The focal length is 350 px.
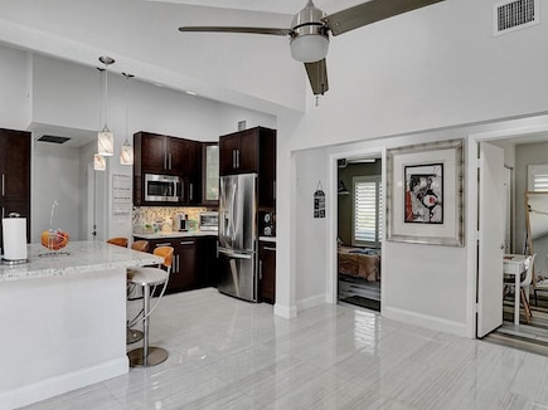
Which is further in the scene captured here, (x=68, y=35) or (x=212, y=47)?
(x=212, y=47)

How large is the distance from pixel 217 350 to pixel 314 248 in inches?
86.2

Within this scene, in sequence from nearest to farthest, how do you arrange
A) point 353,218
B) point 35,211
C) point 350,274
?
point 35,211, point 350,274, point 353,218

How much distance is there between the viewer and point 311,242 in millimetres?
5089

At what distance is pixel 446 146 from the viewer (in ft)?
13.9

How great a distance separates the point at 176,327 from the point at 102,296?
1435 millimetres

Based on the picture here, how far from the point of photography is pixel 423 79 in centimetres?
334

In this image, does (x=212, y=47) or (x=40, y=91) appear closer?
(x=212, y=47)

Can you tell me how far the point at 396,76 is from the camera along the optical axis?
3.52 meters

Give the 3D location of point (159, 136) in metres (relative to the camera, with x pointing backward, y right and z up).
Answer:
(-5.68, -1.93, 1.14)

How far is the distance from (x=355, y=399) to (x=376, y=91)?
9.20 feet

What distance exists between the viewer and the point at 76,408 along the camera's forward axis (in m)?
2.37

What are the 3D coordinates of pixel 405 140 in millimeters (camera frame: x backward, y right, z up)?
(-4560, 1605, 807)

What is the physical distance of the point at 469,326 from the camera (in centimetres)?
408

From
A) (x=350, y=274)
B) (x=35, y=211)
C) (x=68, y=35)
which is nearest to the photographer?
(x=68, y=35)

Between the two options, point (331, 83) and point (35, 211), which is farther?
point (35, 211)

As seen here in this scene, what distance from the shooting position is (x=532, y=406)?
2725 mm

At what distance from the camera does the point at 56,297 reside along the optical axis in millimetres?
2535

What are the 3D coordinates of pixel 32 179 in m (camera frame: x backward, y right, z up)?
(-5.55, -4.09, 0.43)

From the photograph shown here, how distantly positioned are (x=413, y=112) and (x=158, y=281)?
2.80 metres

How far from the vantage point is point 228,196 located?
215 inches

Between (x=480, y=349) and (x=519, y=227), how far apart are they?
3.33m

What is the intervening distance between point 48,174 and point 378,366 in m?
5.97
